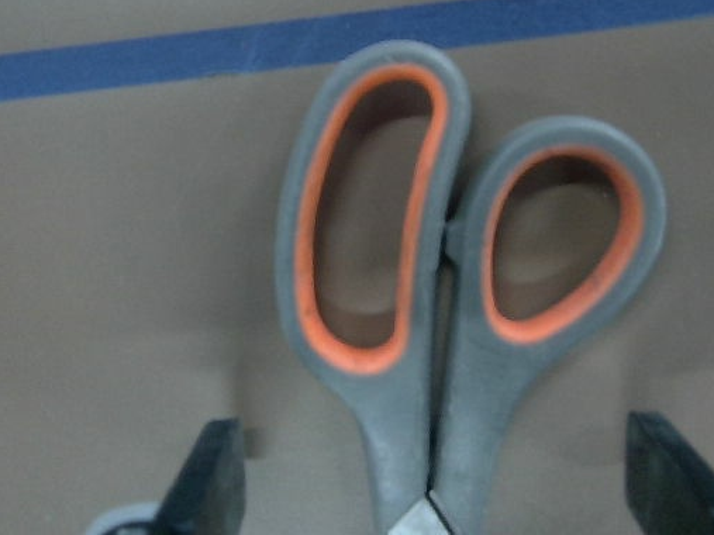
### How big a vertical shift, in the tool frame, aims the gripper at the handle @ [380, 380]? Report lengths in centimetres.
2.2 up

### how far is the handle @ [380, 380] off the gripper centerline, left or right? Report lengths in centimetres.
1.2 left

